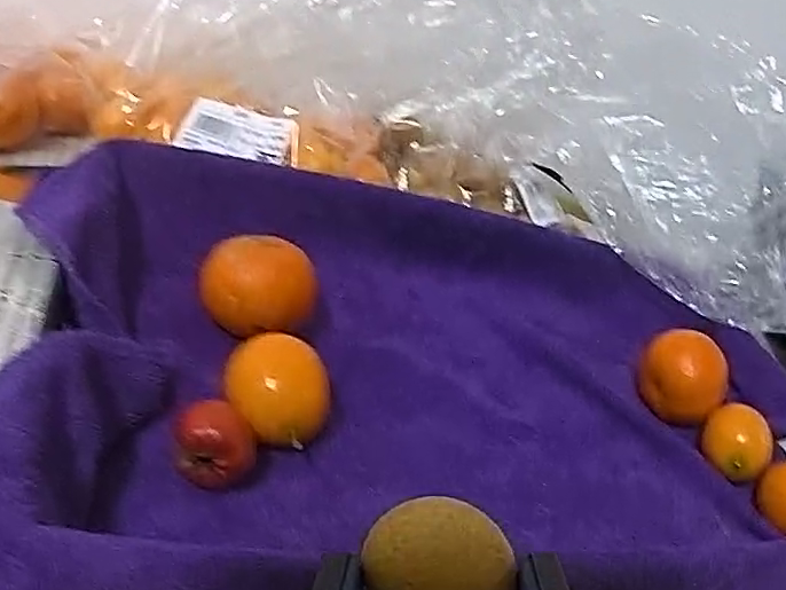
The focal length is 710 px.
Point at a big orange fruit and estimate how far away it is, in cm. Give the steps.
Location: (258, 284)
Endpoints: (199, 293), (316, 277)
Size in the image = √((316 - 199)² + (293 - 277)²) = 118 px
Actual size ≈ 4.1 cm
Distance = focal length × actual size / size in the image = 710 × 4.1 / 118 = 24.7 cm
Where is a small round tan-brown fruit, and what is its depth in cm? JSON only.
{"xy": [439, 569], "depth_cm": 11.5}
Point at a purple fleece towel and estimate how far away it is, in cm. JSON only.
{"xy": [450, 344], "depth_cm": 29.5}
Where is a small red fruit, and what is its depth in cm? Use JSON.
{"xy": [212, 445], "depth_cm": 17.9}
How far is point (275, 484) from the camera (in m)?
0.199
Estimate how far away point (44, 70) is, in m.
0.309
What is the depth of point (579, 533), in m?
0.233
